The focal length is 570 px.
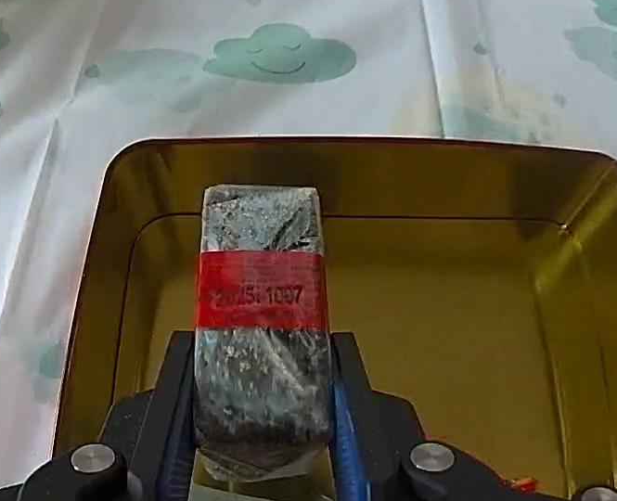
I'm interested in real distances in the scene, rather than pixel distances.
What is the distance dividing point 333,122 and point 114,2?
0.14 m

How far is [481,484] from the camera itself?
0.07 m

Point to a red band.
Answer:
(263, 306)

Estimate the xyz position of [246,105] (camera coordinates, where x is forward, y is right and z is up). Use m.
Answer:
(0.241, -0.027, 0.063)

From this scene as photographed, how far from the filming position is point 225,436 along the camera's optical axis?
10.3 centimetres

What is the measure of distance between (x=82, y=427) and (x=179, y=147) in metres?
0.09

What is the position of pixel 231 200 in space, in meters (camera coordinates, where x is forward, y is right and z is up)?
(0.126, -0.017, 0.011)

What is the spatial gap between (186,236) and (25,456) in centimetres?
9.9

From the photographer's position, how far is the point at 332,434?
10.5cm

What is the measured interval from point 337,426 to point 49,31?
9.98 inches

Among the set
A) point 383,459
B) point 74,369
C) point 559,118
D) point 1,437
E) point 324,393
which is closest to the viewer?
point 383,459

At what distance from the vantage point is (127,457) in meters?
0.08

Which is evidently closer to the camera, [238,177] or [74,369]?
[74,369]

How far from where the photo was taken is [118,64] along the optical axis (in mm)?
249

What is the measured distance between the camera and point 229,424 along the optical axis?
104mm

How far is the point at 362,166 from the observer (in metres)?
0.18

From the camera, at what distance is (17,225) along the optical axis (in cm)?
20.8

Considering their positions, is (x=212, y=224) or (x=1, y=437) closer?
(x=212, y=224)
